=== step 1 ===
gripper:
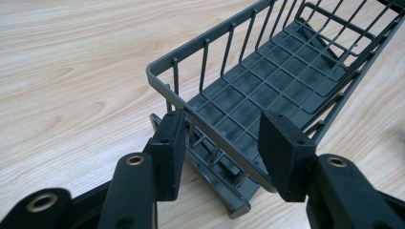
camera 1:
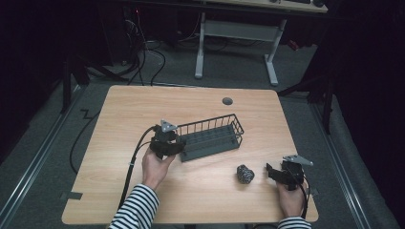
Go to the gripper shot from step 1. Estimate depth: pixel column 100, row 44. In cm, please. 26.1 cm
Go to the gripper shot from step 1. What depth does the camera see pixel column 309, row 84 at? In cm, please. 22.8 cm
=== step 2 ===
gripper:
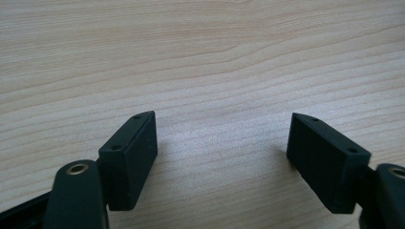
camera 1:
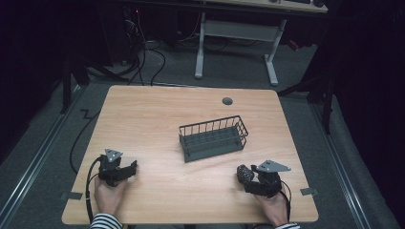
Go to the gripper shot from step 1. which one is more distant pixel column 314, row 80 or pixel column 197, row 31 Pixel column 197, row 31
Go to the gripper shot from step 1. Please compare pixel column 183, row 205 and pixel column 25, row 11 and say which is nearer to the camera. Pixel column 183, row 205
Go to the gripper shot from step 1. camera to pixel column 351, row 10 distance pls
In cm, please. 36.3 cm
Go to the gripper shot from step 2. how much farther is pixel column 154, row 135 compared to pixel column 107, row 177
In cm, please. 2.4 cm
